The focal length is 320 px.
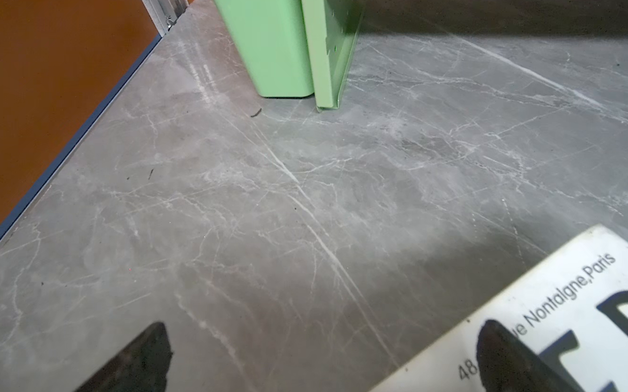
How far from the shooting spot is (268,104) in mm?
258

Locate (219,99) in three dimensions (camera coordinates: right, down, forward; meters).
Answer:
(-0.082, -0.079, 0.271)

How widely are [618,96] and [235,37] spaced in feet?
0.892

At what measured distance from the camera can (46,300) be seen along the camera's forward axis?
7.61 inches

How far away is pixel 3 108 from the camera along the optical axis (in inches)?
10.04

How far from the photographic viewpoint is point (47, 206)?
0.235m

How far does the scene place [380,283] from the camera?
0.168 meters

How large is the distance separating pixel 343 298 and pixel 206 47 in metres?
0.280

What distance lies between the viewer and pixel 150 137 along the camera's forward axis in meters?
0.258

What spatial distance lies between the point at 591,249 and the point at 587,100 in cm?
15.6

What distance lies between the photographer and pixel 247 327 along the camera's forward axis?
0.168 meters

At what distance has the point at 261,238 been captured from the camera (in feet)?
0.634

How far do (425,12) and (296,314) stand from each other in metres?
0.296

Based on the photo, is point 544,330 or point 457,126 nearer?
point 544,330

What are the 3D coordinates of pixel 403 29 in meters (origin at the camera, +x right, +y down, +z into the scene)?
(0.088, -0.153, 0.293)

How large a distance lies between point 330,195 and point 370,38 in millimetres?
174

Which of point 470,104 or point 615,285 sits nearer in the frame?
point 615,285

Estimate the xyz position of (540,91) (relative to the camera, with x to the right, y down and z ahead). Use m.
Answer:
(0.168, -0.073, 0.223)

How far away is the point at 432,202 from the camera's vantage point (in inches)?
7.42

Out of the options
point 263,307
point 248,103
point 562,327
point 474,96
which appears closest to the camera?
point 562,327

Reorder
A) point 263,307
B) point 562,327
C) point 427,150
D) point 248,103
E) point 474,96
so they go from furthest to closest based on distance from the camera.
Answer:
point 248,103, point 474,96, point 427,150, point 263,307, point 562,327

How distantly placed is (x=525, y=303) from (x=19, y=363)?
235 mm

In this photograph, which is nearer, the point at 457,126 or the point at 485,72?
the point at 457,126
